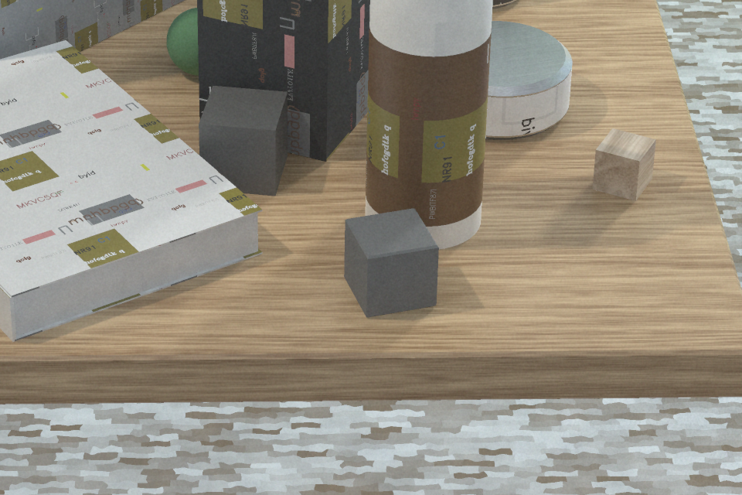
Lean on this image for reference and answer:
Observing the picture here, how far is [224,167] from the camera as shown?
4.355ft

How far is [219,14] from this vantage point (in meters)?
1.34

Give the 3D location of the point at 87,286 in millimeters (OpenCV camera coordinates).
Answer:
(-143, 20, 1230)

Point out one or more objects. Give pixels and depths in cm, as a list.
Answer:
- block [624,164]: 132.8 cm

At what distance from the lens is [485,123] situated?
4.184ft

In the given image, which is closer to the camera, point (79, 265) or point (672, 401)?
point (79, 265)

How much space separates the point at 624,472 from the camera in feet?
8.55

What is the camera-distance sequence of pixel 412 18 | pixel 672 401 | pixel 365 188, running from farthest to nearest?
pixel 672 401 → pixel 365 188 → pixel 412 18

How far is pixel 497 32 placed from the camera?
4.658ft

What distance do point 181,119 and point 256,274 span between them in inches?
6.44

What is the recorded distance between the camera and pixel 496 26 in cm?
142.6

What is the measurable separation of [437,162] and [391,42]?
0.07m

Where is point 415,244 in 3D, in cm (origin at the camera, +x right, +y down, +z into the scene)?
(2.2, -0.1, 122.9)

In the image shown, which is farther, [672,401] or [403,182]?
[672,401]

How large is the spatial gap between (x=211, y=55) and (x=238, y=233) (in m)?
0.13

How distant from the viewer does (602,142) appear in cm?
133.8

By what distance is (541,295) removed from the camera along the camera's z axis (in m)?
1.26
